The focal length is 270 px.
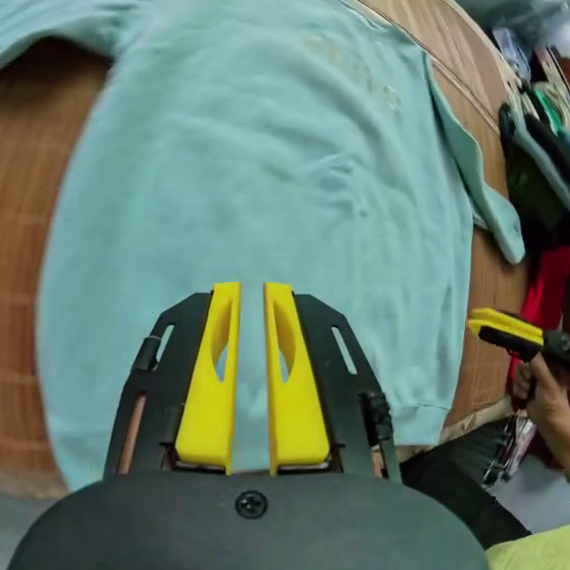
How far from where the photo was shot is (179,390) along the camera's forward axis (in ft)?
0.234

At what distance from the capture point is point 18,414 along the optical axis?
0.491ft

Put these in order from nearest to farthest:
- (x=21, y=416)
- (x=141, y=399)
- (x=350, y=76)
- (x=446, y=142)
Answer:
(x=141, y=399)
(x=21, y=416)
(x=350, y=76)
(x=446, y=142)

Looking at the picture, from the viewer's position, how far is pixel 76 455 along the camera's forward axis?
0.160 meters

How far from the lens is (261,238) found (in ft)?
0.820

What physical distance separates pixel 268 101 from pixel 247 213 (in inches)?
5.17

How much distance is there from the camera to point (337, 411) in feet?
0.236

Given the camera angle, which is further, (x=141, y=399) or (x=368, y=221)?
(x=368, y=221)

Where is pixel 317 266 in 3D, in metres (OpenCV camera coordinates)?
(0.033, -0.019, 0.280)

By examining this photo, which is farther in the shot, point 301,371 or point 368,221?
point 368,221

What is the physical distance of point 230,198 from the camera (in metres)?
0.236

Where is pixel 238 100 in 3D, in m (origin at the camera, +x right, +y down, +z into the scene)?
(-0.042, -0.187, 0.240)

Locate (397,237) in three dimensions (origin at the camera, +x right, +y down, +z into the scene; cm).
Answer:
(14.8, -6.1, 34.5)

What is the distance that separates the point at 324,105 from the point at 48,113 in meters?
0.295

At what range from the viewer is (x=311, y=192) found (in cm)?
27.8

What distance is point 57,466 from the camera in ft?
0.537

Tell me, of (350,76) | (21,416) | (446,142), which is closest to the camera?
(21,416)

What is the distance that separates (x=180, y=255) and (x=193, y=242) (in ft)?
0.051

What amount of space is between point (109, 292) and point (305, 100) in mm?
286

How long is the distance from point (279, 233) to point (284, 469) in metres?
0.221

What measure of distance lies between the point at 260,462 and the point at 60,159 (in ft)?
1.125

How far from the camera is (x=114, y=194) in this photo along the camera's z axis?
18.5 cm

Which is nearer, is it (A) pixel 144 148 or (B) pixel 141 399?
(B) pixel 141 399
